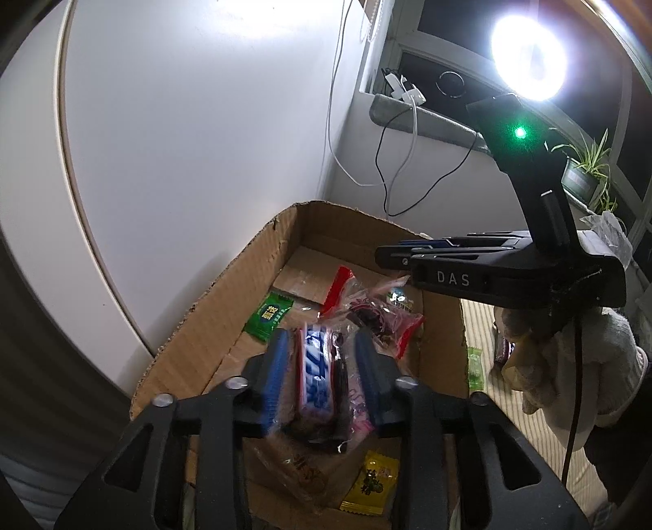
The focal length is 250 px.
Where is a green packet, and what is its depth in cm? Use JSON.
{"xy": [272, 310], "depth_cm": 21.3}
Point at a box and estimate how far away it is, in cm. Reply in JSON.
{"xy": [297, 252], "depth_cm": 28.0}
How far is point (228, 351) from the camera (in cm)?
17.8
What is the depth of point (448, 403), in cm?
6.6
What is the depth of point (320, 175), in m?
0.50
